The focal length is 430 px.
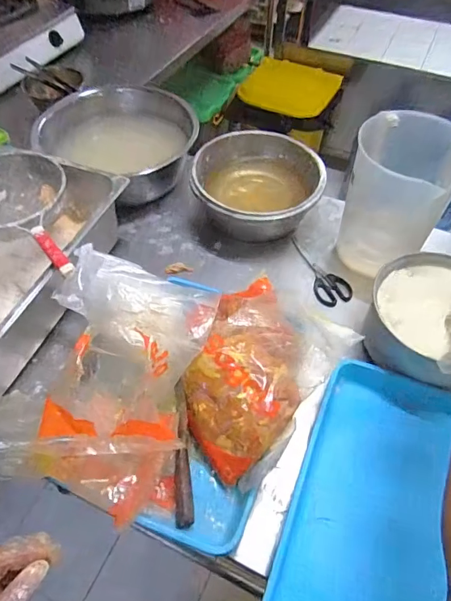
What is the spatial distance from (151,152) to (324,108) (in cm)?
107.4

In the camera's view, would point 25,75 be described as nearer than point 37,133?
No

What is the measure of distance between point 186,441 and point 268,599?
0.764 ft

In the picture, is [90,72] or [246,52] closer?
[90,72]

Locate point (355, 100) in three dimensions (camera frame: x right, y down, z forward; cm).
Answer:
(63.0, -96.8, 208.4)

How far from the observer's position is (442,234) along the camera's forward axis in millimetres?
1754

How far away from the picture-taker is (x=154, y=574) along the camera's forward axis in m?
1.232

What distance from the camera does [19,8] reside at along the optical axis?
130.5cm

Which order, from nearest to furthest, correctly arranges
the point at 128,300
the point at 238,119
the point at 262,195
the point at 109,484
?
the point at 109,484 → the point at 128,300 → the point at 262,195 → the point at 238,119

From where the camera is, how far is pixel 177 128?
3.510ft

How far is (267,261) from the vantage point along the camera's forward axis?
0.929 m

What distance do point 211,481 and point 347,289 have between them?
453 millimetres

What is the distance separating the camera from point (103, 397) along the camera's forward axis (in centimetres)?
64.9

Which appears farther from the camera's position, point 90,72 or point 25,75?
point 90,72

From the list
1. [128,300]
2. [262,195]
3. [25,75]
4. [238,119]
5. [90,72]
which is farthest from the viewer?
[238,119]

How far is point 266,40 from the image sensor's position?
2059mm

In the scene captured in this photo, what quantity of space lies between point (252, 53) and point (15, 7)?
113.2 cm

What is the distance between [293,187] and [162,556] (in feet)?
3.574

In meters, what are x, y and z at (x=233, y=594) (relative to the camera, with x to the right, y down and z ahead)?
(0.020, 0.769, 1.128)

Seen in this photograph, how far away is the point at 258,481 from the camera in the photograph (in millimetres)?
608

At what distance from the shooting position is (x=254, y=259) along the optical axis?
0.933 m

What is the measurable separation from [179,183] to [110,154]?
0.202 meters

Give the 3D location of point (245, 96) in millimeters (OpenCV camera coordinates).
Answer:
(90, -909, 1920)
